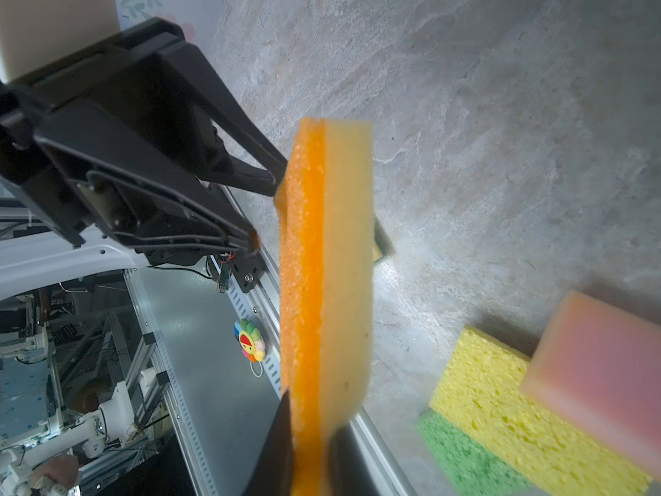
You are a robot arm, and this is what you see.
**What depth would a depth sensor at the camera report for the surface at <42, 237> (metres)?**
About 0.296 m from the camera.

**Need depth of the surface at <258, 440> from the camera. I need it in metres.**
0.465 m.

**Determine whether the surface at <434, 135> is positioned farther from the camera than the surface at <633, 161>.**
yes

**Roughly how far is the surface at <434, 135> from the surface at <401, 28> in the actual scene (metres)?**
Close to 0.109 m.

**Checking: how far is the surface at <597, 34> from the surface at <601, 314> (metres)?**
About 0.177 m.

